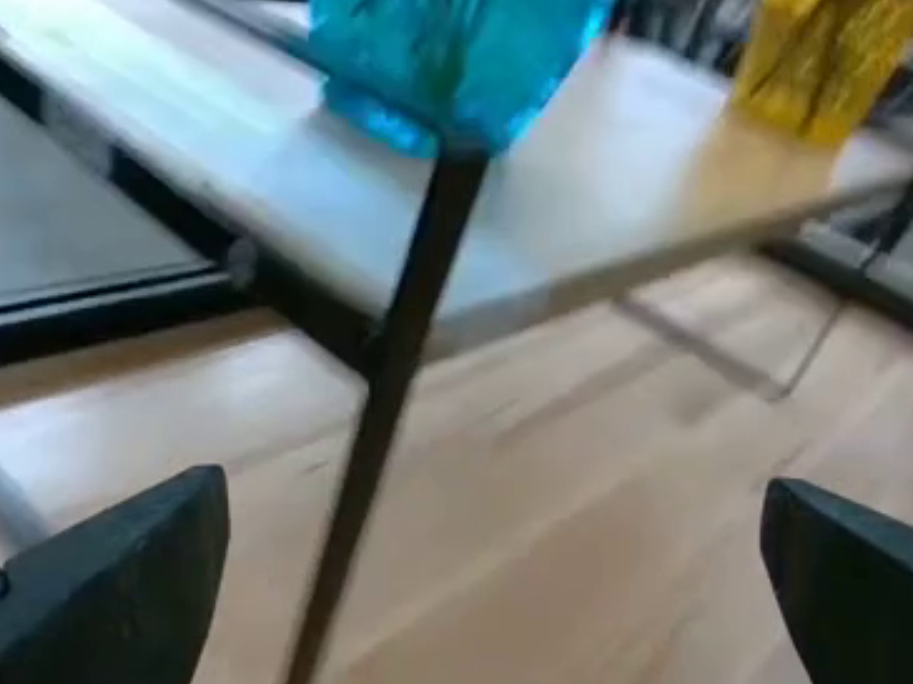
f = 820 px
How deep is the blue vase at (x=460, y=1) relative to the fingertips, in the gripper's pointing direction?
A) 11.0 cm
B) 3.1 cm
C) 5.8 cm

A

How deep is the yellow vase at (x=849, y=3) relative to the fingertips, in the gripper's pointing direction?
A) 53.4 cm
B) 15.9 cm
C) 29.1 cm
D) 97.9 cm

C

Where is the yellow vase at (x=849, y=3) left-right relative to the gripper fingers, and how far?
A) left by 17.0 cm
B) right by 17.0 cm

B

The blue vase at (x=460, y=1) sideways from the fingers: how far?

Left by 0.5 cm.

Compute the up-down displacement of the yellow vase at (x=849, y=3) from the gripper's pointing axis in the tool frame.
A) down by 8.8 cm
B) up by 8.8 cm

B

